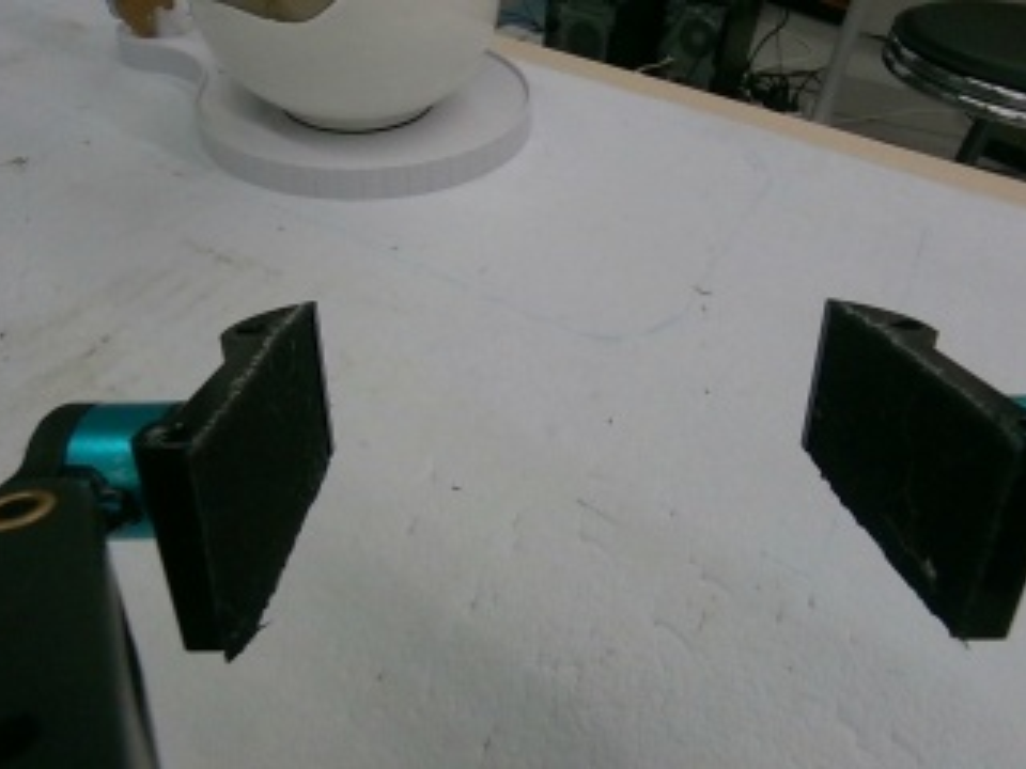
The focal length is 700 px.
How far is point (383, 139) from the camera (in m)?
0.314
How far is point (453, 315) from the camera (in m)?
0.254
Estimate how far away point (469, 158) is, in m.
0.316
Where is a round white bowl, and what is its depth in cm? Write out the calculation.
Pixel: (354, 68)
Edge pixels: (222, 65), (479, 65)
Apparent span = 479 - 222 = 257 px
Physical span: about 11.0 cm
Depth = focal length * physical span / apparent span = 700 * 11.0 / 257 = 30.0 cm
